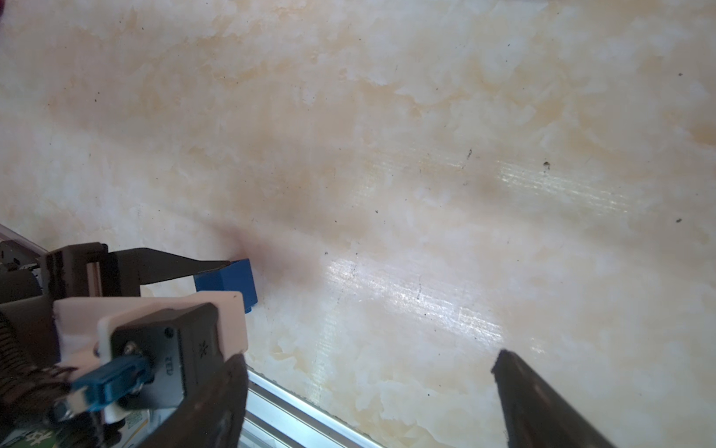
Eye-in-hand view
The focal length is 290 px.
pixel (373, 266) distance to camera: 8.9 inches
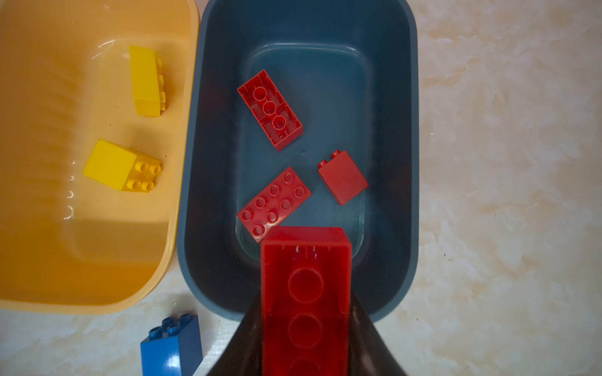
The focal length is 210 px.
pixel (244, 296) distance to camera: 6.2 inches
